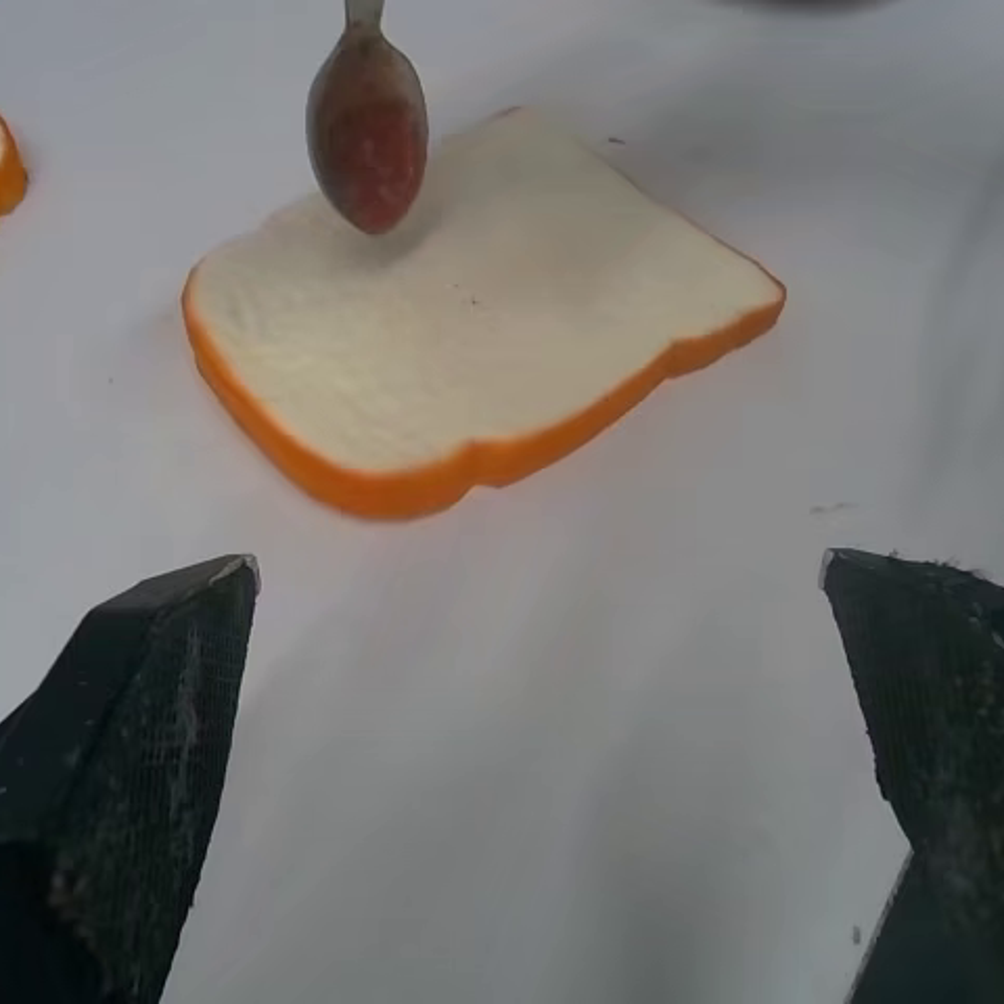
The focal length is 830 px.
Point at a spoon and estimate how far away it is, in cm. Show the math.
Position in the image: (364, 132)
Opposite edges: (306, 117), (427, 117)
Size in pixels = 427 − 306 = 121 px
Actual size ≈ 2.6 cm
Distance = focal length × actual size / size in pixels = 830 × 2.6 / 121 = 17.8 cm
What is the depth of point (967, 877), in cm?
7.2
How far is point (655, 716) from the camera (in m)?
0.153
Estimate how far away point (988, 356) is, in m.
0.221
